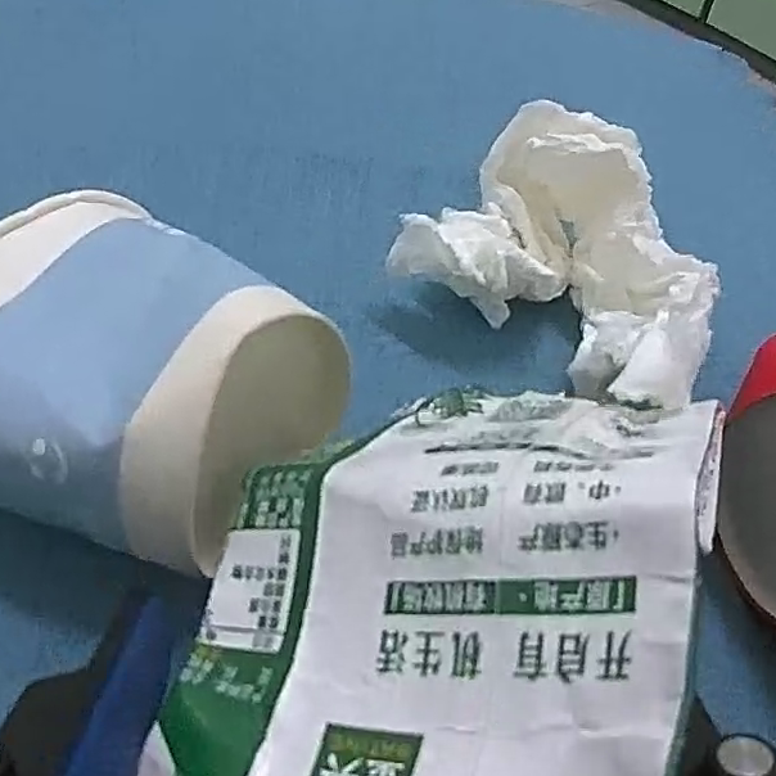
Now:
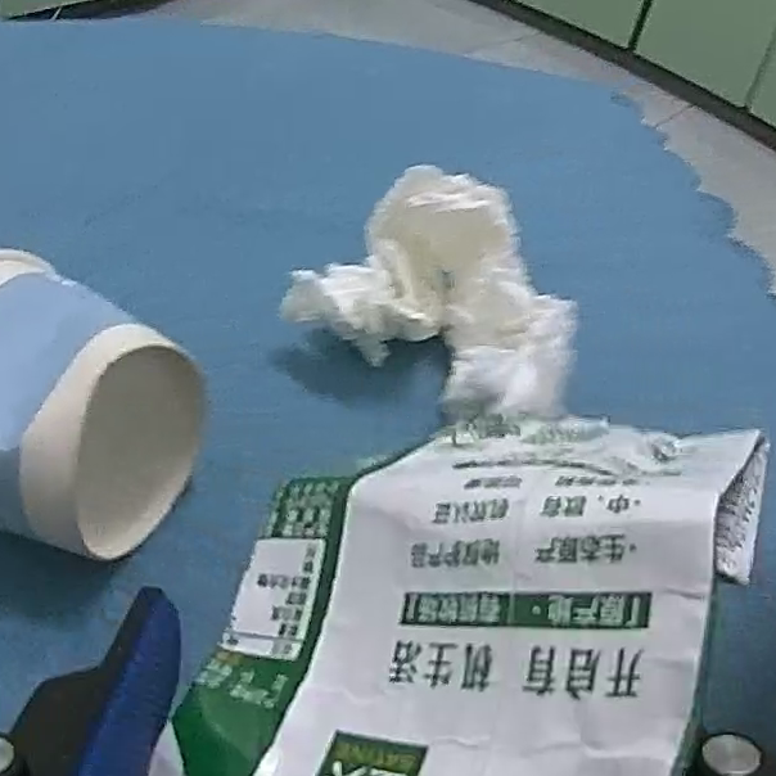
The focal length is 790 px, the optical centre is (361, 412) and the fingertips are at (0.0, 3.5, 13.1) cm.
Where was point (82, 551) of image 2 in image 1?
[182, 564]
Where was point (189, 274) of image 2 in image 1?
[270, 217]
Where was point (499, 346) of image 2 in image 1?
[631, 311]
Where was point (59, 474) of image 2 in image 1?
[176, 473]
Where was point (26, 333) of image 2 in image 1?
[122, 290]
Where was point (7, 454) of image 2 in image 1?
[103, 446]
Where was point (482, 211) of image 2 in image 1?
[612, 154]
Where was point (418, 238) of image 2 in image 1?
[538, 184]
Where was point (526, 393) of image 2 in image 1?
[652, 367]
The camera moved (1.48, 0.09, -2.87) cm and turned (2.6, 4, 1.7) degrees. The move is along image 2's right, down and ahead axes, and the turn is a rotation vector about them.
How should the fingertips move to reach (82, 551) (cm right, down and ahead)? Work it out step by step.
In image 1: (182, 564)
Lens distortion: too large to triangulate
Estimated depth ≈ 15.4 cm
Right of the camera ≈ -5.8 cm
Down from the camera ≈ 2.9 cm
Offset = (right, down, depth) - fingertips = (-5.8, 2.9, 15.4) - (0.0, 3.5, 13.1) = (-5.8, -0.6, 2.3) cm
Between the fingers? no
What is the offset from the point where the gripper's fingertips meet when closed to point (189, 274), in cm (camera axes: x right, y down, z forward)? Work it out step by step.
In image 1: (270, 217)
Lens distortion: too large to triangulate
Estimated depth ≈ 24.7 cm
Right of the camera = (x - centre x) × depth / focal length = (189 - 361) × 24.7 / 790 = -5.4 cm
Down from the camera = (y - centre y) × depth / focal length = (274 - 412) × 24.7 / 790 = -4.3 cm
Offset = (right, down, depth) - fingertips = (-5.4, -4.3, 24.7) - (0.0, 3.5, 13.1) = (-5.4, -7.8, 11.6) cm
Between the fingers? no
